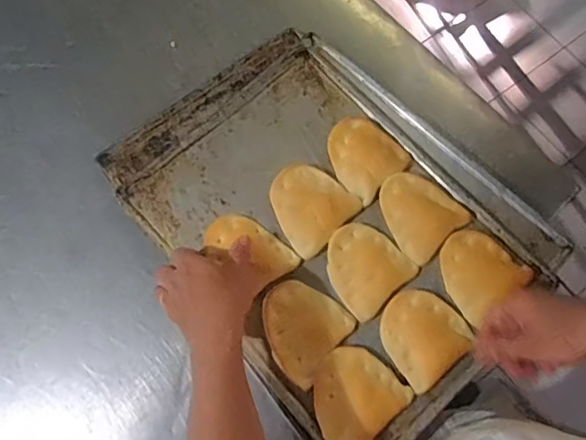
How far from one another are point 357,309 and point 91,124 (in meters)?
0.446

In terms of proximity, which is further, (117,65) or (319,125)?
(117,65)

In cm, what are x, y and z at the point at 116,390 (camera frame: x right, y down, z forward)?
(-20.0, 19.5, 59.7)

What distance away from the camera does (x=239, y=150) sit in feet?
2.155

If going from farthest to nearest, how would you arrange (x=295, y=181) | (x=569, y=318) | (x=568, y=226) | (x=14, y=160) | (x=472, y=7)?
1. (x=472, y=7)
2. (x=568, y=226)
3. (x=14, y=160)
4. (x=295, y=181)
5. (x=569, y=318)

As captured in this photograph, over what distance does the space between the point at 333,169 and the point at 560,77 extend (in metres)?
1.388

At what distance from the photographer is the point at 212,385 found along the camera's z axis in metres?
0.466

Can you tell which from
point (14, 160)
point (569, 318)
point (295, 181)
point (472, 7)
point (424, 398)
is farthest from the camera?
point (472, 7)

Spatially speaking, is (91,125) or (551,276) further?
(91,125)

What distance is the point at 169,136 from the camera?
69.0cm

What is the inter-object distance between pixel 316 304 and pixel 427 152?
0.810 feet

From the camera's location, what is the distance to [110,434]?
0.587 metres

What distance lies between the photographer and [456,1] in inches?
67.68

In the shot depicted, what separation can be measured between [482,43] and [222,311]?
5.054 ft

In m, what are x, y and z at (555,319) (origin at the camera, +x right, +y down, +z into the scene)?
(0.251, 0.095, 0.474)

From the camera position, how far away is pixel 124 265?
66.3cm

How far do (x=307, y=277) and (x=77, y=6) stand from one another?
0.539 meters

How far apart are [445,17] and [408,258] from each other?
1.413 meters

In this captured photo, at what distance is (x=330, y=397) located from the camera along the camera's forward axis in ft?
1.829

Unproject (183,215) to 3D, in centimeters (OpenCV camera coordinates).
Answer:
(-13.5, -0.5, 64.1)

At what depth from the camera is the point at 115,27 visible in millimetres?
765

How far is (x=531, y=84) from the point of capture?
1642 mm

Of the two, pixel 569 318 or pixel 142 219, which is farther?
pixel 142 219
